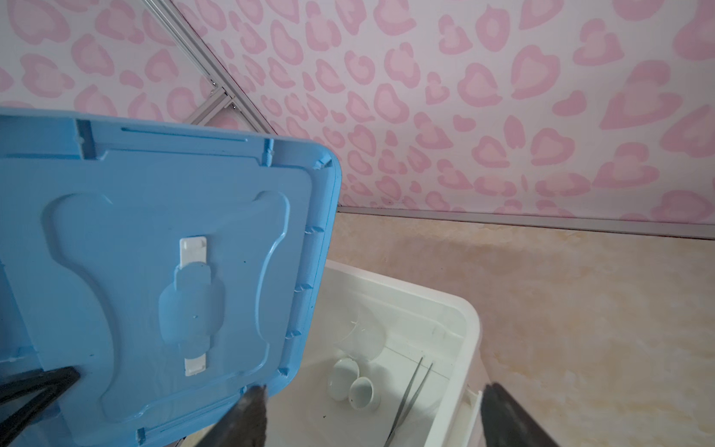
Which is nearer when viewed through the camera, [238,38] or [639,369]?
[639,369]

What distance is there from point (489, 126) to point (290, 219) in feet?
1.148

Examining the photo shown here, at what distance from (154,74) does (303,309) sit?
2.052ft

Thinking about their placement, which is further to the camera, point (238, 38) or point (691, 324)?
point (238, 38)

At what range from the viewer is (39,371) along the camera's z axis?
213mm

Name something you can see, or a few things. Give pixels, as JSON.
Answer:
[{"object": "clear beaker", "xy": [364, 334]}]

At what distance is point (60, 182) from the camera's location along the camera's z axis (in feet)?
0.576

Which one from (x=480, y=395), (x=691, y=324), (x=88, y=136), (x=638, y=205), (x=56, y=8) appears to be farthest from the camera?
(x=56, y=8)

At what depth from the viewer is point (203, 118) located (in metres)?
0.690

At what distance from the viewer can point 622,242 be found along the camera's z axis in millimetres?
392

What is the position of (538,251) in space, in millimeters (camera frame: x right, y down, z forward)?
(295, 43, 452)

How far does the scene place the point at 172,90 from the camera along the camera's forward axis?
0.668 meters

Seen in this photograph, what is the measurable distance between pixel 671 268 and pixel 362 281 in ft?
1.294

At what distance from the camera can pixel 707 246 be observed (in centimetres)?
33.6

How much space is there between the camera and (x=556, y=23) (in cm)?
31.4

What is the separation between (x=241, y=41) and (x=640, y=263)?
0.771m

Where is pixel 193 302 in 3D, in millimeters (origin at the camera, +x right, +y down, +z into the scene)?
(-134, 61, 244)

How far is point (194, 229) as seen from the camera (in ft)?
0.738
